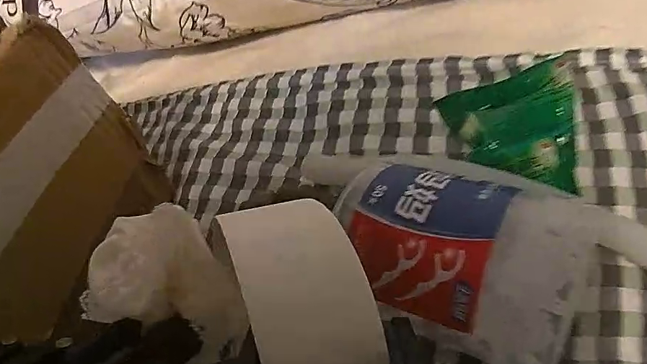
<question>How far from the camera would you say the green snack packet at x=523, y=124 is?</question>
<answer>177mm</answer>
